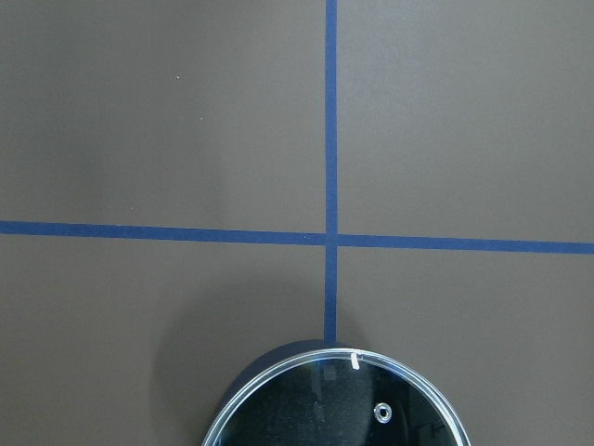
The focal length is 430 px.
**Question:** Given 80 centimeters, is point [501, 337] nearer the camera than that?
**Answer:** Yep.

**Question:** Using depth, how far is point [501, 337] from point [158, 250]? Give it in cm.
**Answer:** 30 centimeters.

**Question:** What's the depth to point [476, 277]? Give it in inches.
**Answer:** 15 inches.

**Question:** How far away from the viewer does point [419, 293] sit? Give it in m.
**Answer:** 0.37 meters.

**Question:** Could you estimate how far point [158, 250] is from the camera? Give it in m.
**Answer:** 0.34 meters.

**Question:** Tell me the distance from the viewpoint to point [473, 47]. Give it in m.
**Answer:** 0.40 meters.

